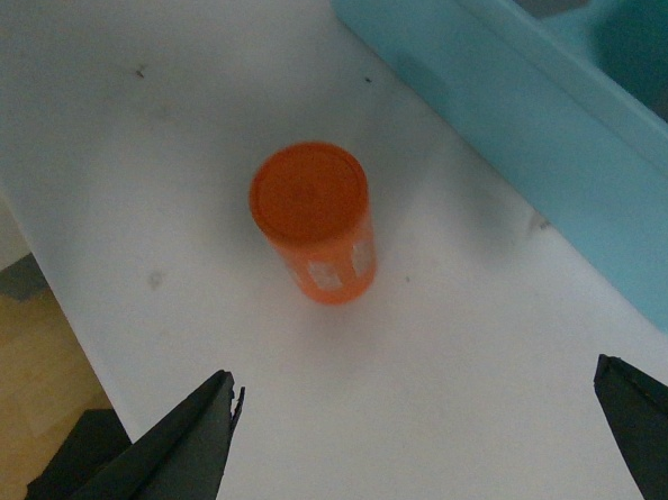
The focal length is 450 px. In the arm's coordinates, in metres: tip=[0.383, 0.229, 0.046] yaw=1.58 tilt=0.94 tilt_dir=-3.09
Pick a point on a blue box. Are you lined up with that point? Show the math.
Blue box: at (551, 94)
Going straight down, the gripper lands at: (387, 424)
Error right in the picture ≈ 0.065 m
Error up in the picture ≈ 0.115 m
Picture right, in the arm's axes = (cos(yaw), sin(yaw)) = (cos(1.58), sin(1.58)) = (-0.009, 1.000)
Picture up, in the arm's axes = (-sin(yaw), cos(yaw)) = (-1.000, -0.009)
Move = error right × picture right + error up × picture up = 0.065 × (-0.009, 1.000) + 0.115 × (-1.000, -0.009) = (-0.116, 0.064) m
New position = tip + move = (0.383, 0.229) + (-0.116, 0.064) = (0.267, 0.293) m
Length of the move = √((-0.116)² + 0.064²) = 0.132 m
Lined up (within 0.02 m)? 0.132 ≥ 0.02, so no
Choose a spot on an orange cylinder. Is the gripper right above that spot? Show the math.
Orange cylinder: at (308, 192)
Going straight down, the gripper lands at: (387, 424)
Error right in the picture ≈ -0.030 m
Error up in the picture ≈ 0.077 m
Picture right, in the arm's axes = (cos(yaw), sin(yaw)) = (cos(1.58), sin(1.58)) = (-0.009, 1.000)
Picture up, in the arm's axes = (-sin(yaw), cos(yaw)) = (-1.000, -0.009)
Move = error right × picture right + error up × picture up = -0.030 × (-0.009, 1.000) + 0.077 × (-1.000, -0.009) = (-0.077, -0.031) m
New position = tip + move = (0.383, 0.229) + (-0.077, -0.031) = (0.306, 0.198) m
Length of the move = √((-0.077)² + (-0.031)²) = 0.083 m
Lined up (within 0.02 m)? 0.083 ≥ 0.02, so no
